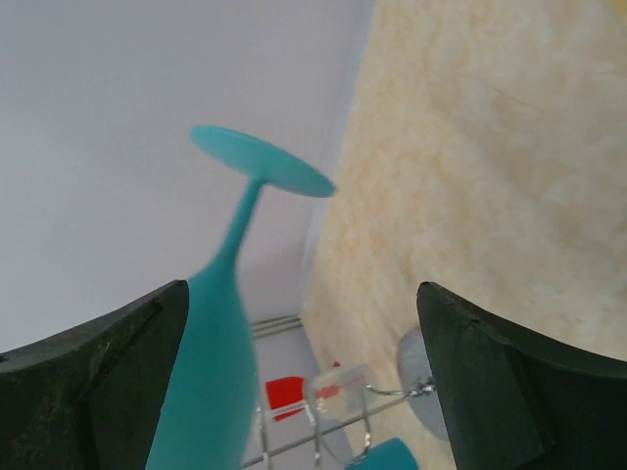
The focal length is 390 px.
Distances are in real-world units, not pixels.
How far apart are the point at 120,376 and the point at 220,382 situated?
6.2cm

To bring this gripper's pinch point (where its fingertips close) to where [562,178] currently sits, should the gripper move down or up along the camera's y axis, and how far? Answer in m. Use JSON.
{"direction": "up", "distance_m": 0.068}

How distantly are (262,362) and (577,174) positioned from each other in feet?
3.052

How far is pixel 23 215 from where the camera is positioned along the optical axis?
0.581 meters

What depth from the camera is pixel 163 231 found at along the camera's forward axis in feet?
2.324

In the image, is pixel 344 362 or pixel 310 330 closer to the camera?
pixel 344 362

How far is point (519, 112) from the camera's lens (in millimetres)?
333

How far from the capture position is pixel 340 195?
71.3 centimetres

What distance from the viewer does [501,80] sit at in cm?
34.5

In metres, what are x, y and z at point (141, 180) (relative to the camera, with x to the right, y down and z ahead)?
(-0.273, -0.092, 0.607)

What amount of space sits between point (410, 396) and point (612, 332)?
294 mm

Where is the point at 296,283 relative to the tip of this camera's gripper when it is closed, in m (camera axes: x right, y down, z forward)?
(-0.041, 0.099, 0.866)

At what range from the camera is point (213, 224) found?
0.742m

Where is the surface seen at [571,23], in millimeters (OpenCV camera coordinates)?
(191, -159, 281)

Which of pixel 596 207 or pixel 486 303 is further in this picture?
pixel 486 303

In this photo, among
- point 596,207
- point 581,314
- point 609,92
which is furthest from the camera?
point 581,314

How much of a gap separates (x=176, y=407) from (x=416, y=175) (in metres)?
0.414

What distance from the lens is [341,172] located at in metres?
0.692

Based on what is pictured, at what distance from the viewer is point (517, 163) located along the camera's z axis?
0.344 metres

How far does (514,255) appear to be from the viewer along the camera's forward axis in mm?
364

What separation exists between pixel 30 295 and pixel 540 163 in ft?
2.760

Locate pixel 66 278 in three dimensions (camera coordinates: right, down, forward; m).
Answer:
(-0.466, 0.076, 0.715)

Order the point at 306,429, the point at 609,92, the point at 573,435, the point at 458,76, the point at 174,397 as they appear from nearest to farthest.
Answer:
the point at 573,435 < the point at 174,397 < the point at 609,92 < the point at 458,76 < the point at 306,429

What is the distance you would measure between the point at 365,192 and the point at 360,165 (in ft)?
0.145

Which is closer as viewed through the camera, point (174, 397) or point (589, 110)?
point (174, 397)

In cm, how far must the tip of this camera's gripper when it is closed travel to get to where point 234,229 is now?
5.1

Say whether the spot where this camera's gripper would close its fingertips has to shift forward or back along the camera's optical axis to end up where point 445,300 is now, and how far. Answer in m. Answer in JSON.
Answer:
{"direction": "back", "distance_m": 0.026}
